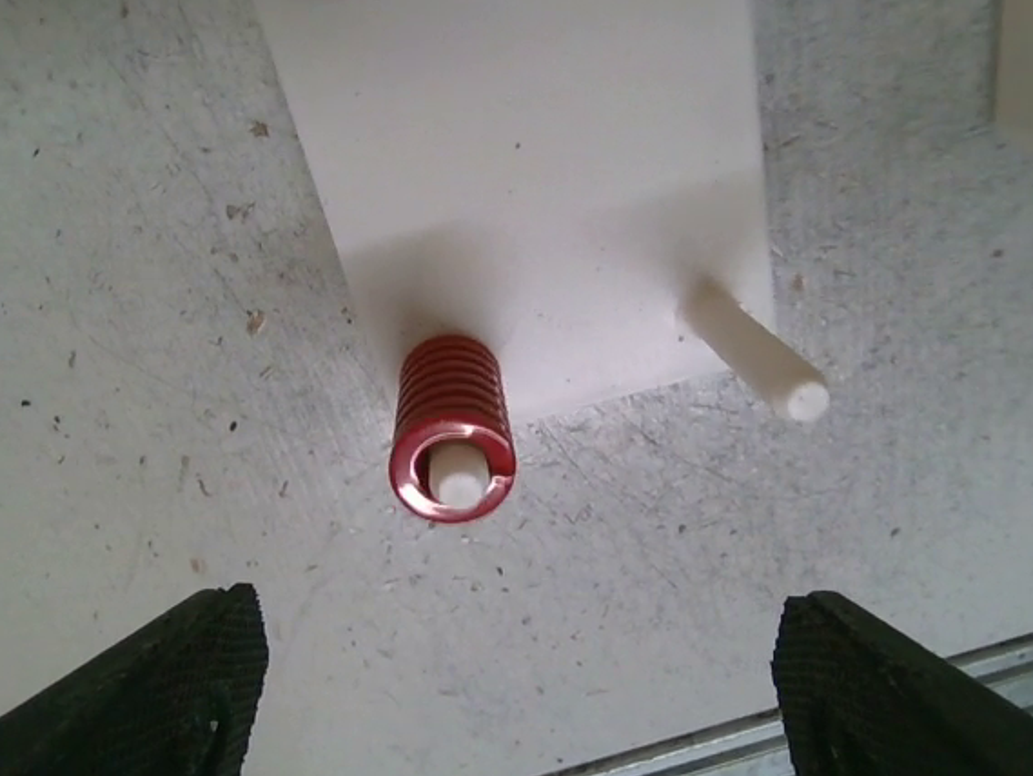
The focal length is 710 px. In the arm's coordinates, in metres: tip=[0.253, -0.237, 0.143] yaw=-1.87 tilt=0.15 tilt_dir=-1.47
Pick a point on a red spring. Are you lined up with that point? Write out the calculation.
Red spring: at (449, 378)
Spot straight below the gripper: (483, 403)
Gap right in the picture ≈ -0.008 m
Gap up in the picture ≈ 0.002 m
Picture right, in the arm's axes = (cos(yaw), sin(yaw)) = (cos(-1.87), sin(-1.87)) = (-0.295, -0.956)
Picture up, in the arm's axes = (-sin(yaw), cos(yaw)) = (0.956, -0.295)
Move = gap right × picture right + gap up × picture up = -0.008 × (-0.295, -0.956) + 0.002 × (0.956, -0.295) = (0.004, 0.007) m
New position = tip + move = (0.253, -0.237) + (0.004, 0.007) = (0.257, -0.230) m
Distance to move = √(0.004² + 0.007²) = 0.008 m
Lined up (within 0.02 m)? 0.008 < 0.02, so yes
